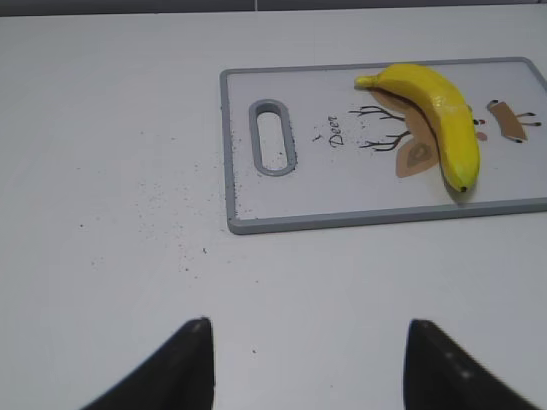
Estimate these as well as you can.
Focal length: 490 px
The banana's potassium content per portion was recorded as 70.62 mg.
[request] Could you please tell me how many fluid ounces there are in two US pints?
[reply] 32 US fluid ounces
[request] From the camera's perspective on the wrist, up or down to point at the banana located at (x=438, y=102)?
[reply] Up, toward the banana located at (x=438, y=102).
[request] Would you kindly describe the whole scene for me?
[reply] A yellow banana rests on a pale board with a grey rim and an oval handle hole, which is decorated with brown and black artwork. The board lies on a white surface scattered with small dark specks. Two dark gripper fingers are visible at the bottom edge of the photo.
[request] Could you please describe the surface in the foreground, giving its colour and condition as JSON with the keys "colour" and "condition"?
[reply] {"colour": "white", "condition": "scattered with small dark specks"}
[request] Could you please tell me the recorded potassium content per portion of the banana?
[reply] The recorded potassium content per portion of the banana is 70.62 mg.
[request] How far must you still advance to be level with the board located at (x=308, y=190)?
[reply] 32.5 cm from the fingertips.
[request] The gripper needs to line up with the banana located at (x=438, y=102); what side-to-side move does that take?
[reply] Roughly 12.8 cm to the right for the banana located at (x=438, y=102).
